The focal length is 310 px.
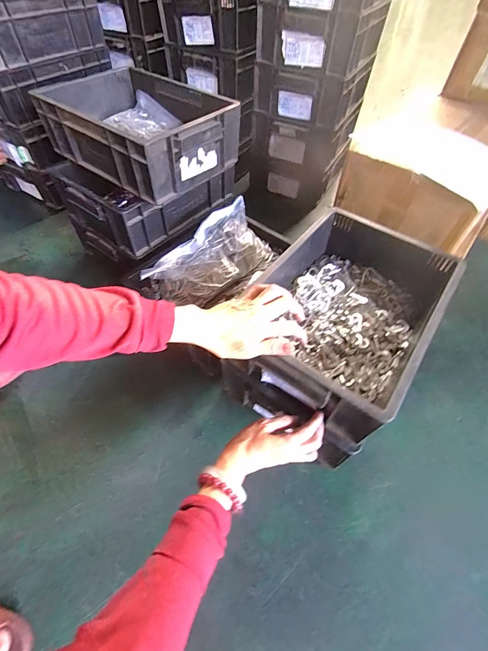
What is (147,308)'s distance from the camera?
345 mm

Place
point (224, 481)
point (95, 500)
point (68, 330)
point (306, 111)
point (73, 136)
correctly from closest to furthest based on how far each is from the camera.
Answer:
point (68, 330) < point (224, 481) < point (95, 500) < point (73, 136) < point (306, 111)

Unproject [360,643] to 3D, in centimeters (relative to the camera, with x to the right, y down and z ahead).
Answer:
(14.8, 40.3, 39.8)

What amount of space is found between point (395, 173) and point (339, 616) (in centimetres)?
70.3

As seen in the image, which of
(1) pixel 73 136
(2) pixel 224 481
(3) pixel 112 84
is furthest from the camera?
(3) pixel 112 84

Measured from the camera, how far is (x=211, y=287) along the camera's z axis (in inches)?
24.26

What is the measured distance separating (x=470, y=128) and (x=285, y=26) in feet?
1.633

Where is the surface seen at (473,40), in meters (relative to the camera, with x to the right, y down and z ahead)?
(0.544, -0.674, 0.743)

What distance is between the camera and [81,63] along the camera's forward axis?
861 millimetres

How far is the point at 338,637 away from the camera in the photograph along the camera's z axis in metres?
0.403

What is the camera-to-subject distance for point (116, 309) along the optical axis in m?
0.331

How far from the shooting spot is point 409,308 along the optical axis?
1.853 feet

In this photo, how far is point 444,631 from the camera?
0.410 metres

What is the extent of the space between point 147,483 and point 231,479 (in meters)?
0.212

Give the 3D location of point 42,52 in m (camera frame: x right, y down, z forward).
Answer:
(-0.492, -0.667, 0.767)

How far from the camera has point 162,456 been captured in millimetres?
536

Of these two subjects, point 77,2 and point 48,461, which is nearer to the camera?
point 48,461

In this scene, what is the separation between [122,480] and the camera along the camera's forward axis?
0.511 m

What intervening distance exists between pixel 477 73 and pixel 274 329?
0.894 m

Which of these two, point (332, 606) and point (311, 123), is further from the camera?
point (311, 123)

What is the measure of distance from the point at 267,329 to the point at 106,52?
1.015 meters

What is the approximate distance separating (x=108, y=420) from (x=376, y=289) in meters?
0.545

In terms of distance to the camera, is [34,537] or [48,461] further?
[48,461]
